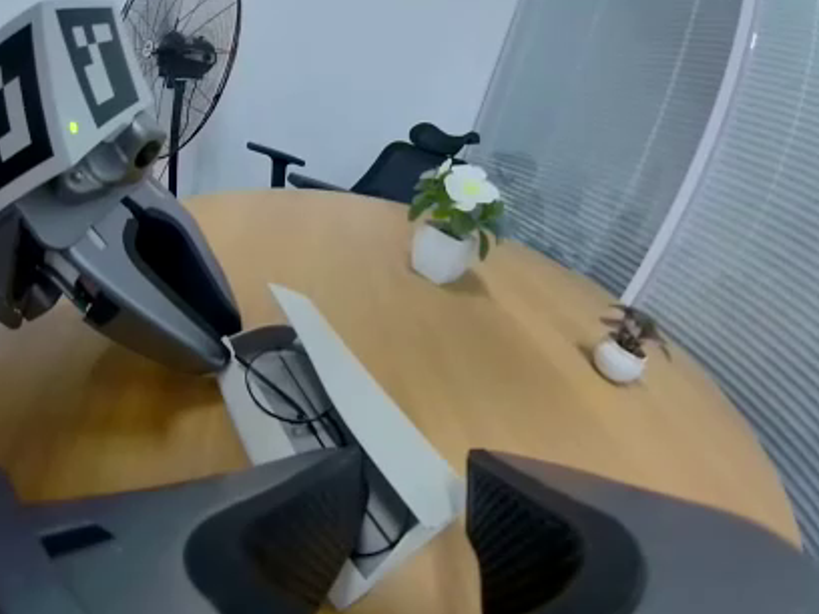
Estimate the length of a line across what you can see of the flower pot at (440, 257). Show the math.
Physical size ~ 7.8 cm
Edge pixels: (412, 247), (469, 265)
Size in the image = sqrt((469 - 412)**2 + (265 - 247)**2) = 60 px
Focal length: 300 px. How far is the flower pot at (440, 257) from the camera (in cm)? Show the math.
Depth = focal length * physical size / size in the image = 300 * 7.8 / 60 = 39.0 cm
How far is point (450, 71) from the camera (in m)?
1.27
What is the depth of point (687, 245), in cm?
56.1
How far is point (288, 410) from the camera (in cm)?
14.6
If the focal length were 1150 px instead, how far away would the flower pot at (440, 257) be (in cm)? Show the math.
Depth = focal length * physical size / size in the image = 1150 * 7.8 / 60 = 149.5 cm
